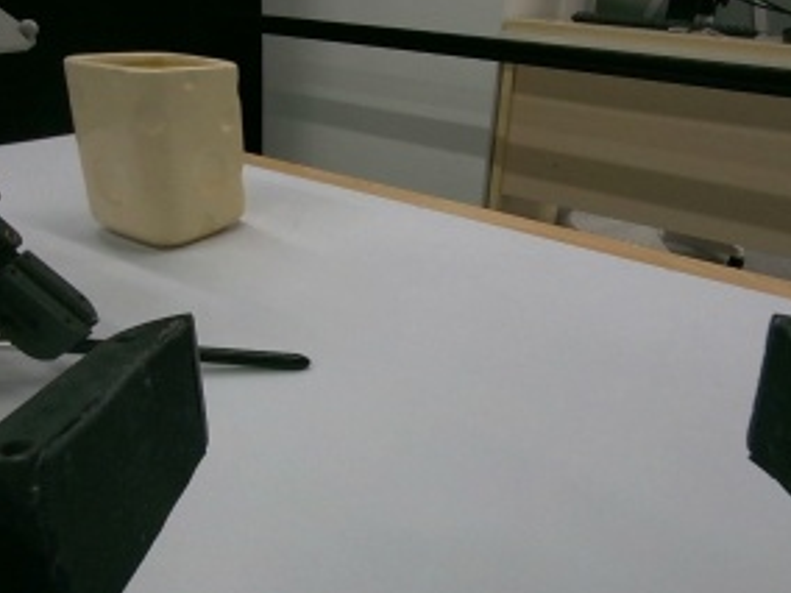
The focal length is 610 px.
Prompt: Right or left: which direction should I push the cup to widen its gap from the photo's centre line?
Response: left

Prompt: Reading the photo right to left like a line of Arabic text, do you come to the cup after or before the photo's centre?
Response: after

